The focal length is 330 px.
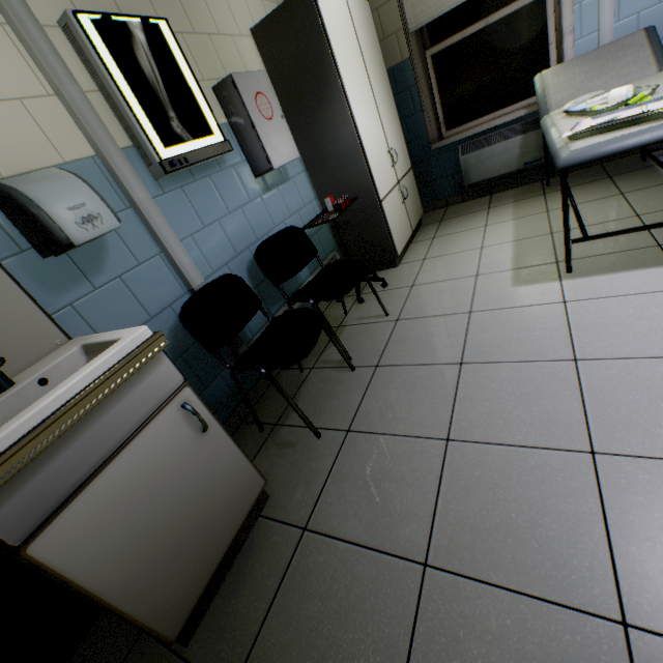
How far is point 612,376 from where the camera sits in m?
1.38

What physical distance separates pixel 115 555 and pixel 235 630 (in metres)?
0.52

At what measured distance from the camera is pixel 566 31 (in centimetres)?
291

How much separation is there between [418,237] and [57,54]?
122 inches

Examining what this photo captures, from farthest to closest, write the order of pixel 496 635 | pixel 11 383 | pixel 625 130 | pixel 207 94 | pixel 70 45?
pixel 207 94, pixel 625 130, pixel 70 45, pixel 11 383, pixel 496 635

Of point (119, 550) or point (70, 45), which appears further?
point (70, 45)

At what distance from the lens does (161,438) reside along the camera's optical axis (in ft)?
3.68

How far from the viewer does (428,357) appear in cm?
194

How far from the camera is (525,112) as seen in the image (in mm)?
3270

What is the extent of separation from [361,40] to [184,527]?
3638 millimetres

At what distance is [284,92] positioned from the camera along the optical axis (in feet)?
8.71

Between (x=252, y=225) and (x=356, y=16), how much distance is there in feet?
6.82

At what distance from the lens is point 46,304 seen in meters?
1.35

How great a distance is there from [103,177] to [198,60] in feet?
3.76

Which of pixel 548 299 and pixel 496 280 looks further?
pixel 496 280

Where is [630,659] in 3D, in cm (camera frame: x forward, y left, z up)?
(78, -70, -77)

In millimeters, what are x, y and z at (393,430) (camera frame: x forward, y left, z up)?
(1604, -298, -479)

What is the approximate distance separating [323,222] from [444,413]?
165cm

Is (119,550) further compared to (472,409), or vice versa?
(472,409)

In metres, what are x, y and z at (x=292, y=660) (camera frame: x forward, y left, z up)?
(1.02, 0.12, -1.02)

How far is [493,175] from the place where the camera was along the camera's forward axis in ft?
12.0

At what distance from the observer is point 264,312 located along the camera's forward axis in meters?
2.06

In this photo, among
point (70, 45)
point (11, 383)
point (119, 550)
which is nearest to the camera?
point (119, 550)
